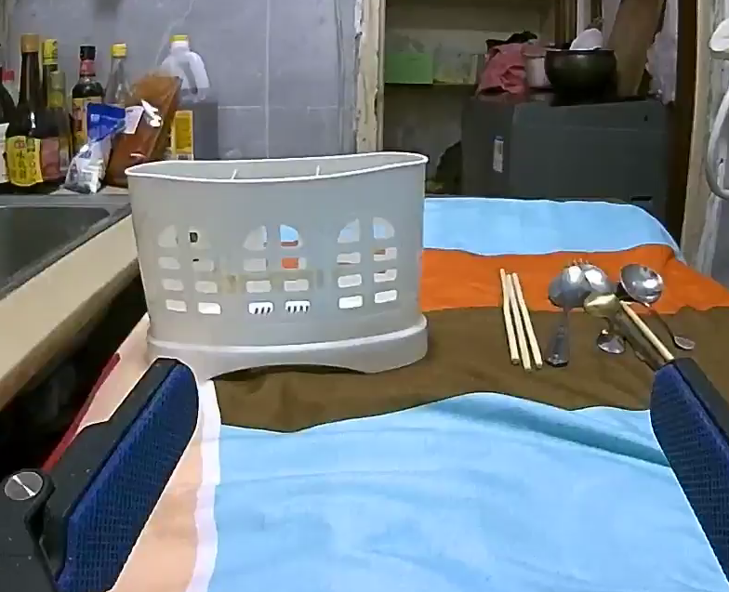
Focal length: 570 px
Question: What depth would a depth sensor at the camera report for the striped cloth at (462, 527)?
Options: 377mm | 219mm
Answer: 219mm

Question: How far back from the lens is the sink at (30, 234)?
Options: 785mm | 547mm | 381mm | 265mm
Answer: 785mm

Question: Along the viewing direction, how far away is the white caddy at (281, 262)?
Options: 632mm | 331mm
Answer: 331mm

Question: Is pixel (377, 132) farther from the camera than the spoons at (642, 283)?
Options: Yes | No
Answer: Yes

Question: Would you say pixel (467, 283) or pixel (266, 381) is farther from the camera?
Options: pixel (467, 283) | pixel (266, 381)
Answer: pixel (467, 283)

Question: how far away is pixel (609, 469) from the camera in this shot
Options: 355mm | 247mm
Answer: 247mm

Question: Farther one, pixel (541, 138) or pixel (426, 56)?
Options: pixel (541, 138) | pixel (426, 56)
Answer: pixel (426, 56)

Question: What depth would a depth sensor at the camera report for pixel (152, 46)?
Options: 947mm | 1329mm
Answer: 947mm

